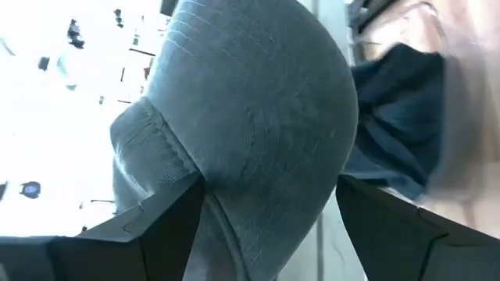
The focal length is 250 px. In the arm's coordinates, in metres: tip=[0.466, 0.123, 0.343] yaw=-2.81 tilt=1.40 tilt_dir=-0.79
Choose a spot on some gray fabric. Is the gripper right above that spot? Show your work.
Gray fabric: at (244, 116)
Spot straight below the gripper: (280, 187)
Error right in the image ≈ 0.015 m, after correcting for the viewing angle (in raw pixels, the point is left of the landing spot)
Error up in the image ≈ 0.021 m
Image right, in the arm's axes = (cos(yaw), sin(yaw)) = (cos(-2.81), sin(-2.81)) = (-0.946, -0.326)
Image up, in the arm's axes = (-sin(yaw), cos(yaw)) = (0.326, -0.946)
Move = error right × image right + error up × image up = 0.015 × (-0.946, -0.326) + 0.021 × (0.326, -0.946) = (-0.007, -0.025) m
New position = tip + move = (0.466, 0.123) + (-0.007, -0.025) = (0.459, 0.098) m
Distance to move = √((-0.007)² + (-0.025)²) = 0.026 m
Lined up (within 0.02 m)? 0.026 ≥ 0.02, so no
